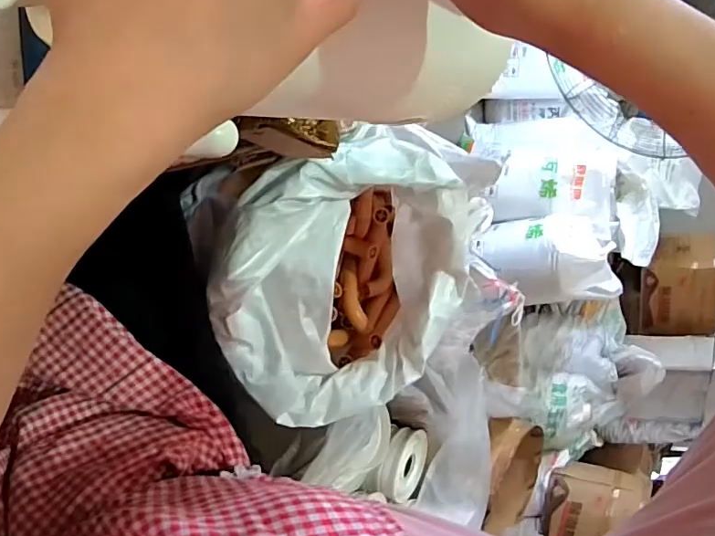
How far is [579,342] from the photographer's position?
3253 mm

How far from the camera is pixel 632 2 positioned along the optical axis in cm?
20.0

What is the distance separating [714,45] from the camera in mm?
196

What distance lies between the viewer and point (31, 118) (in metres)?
0.15

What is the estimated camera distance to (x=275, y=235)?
24.16 inches

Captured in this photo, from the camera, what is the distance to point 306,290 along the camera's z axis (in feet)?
2.18

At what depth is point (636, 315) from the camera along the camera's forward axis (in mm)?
3807

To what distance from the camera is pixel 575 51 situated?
216 millimetres

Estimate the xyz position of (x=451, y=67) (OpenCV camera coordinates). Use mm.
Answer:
(72, -143, 390)

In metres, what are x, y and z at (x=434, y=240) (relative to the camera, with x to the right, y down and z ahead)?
(0.107, -0.036, 0.778)

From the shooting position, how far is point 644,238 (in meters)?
3.06
